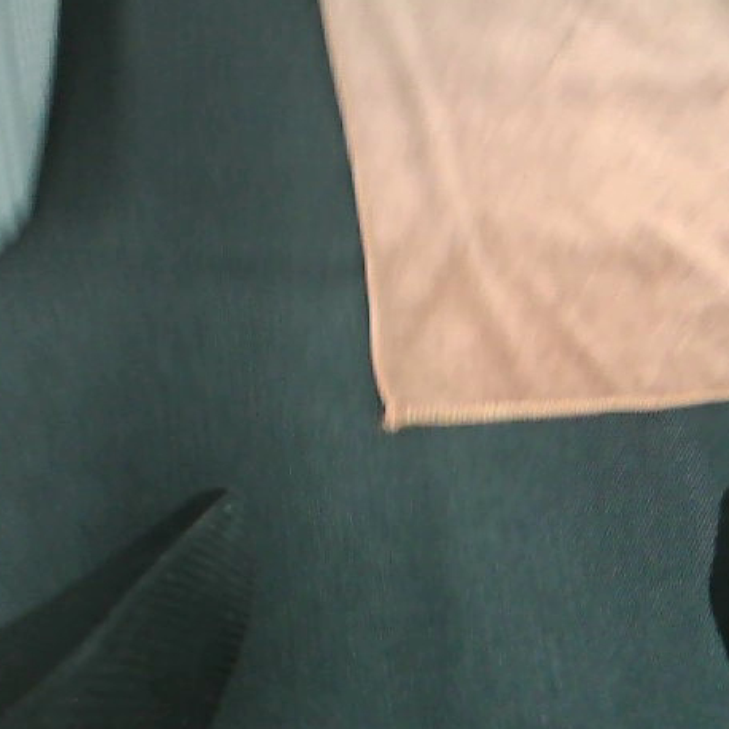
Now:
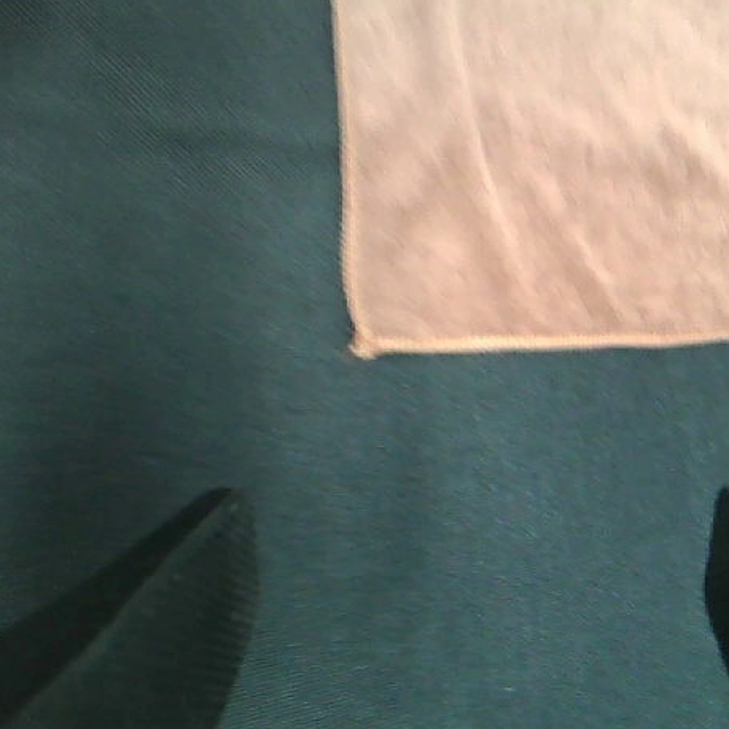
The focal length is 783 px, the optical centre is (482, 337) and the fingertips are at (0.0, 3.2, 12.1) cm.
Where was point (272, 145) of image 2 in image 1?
[309, 264]
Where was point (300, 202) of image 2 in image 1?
[333, 307]
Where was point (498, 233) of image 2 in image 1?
[500, 321]
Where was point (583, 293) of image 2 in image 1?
[580, 365]
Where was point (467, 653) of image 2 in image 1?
[503, 685]
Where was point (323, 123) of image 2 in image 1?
[349, 244]
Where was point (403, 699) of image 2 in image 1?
[445, 725]
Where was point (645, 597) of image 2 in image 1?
[664, 635]
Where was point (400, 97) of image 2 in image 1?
[410, 219]
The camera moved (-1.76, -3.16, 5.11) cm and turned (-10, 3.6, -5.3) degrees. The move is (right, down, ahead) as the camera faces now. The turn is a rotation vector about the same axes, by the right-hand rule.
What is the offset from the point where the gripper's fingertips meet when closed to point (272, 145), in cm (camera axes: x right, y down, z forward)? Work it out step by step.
Same point in image 1: (309, 264)
Lens distortion: small
Without the rotation = (309, 264) rotated by (10, -3.6, 5.3) degrees = (264, 101)
Disparity in y = 101 - 145 = -44 px
Pixels from centre = 101 - 337 = -236 px
Depth = (focal length · move down - pixels from centre · move ahead) / disparity = (783 · (-3.16) - (-236) · 5.11) / (-44) = (-2474.28 - (-1205.96)) / (-44) = -1268.32 / (-44) = 28.8 cm
Right of the camera = (x - centre x) · depth / focal length = (272 - 482) · 28.8 / 783 = -7.7 cm
Down from the camera = (y - centre y) · depth / focal length = (145 - 337) · 28.8 / 783 = -7.1 cm
From the fingertips = (right, down, depth) - fingertips = (-7.7, -7.1, 28.8) - (0.0, 3.2, 12.1) = (-7.7, -10.3, 16.7) cm
Between the fingers? no
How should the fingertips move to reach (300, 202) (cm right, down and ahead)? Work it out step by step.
Same point in image 1: (333, 307)
Lens distortion: small
Without the rotation = (333, 307) rotated by (10, -3.6, 5.3) degrees = (287, 150)
Disparity in y = 150 - 202 = -52 px
Pixels from centre = 150 - 337 = -187 px
Depth = (focal length · move down - pixels from centre · move ahead) / disparity = (783 · (-3.16) - (-187) · 5.11) / (-52) = (-2474.28 - (-955.57)) / (-52) = -1518.71 / (-52) = 29.2 cm
Right of the camera = (x - centre x) · depth / focal length = (300 - 482) · 29.2 / 783 = -6.8 cm
Down from the camera = (y - centre y) · depth / focal length = (202 - 337) · 29.2 / 783 = -5.0 cm
From the fingertips = (right, down, depth) - fingertips = (-6.8, -5.0, 29.2) - (0.0, 3.2, 12.1) = (-6.8, -8.2, 17.1) cm
Between the fingers? no
